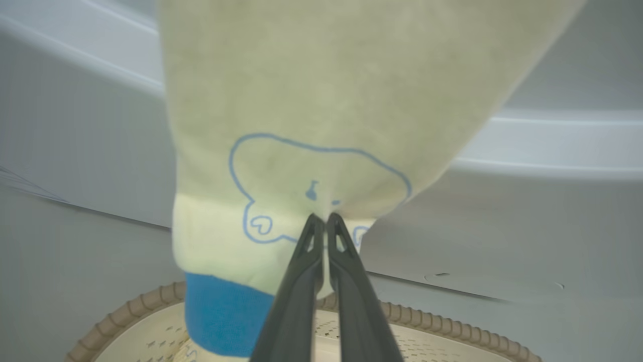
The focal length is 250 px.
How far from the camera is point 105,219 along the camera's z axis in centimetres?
27.3

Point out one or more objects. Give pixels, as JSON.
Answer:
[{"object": "pale yellow garment", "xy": [326, 100]}]
